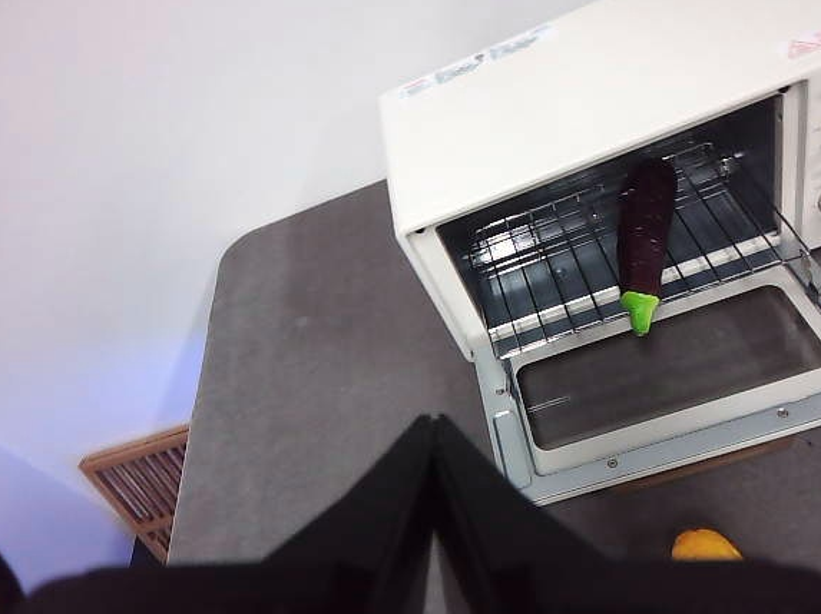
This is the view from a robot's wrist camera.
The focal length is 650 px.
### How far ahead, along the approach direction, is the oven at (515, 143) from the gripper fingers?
0.397 m

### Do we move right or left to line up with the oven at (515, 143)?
right

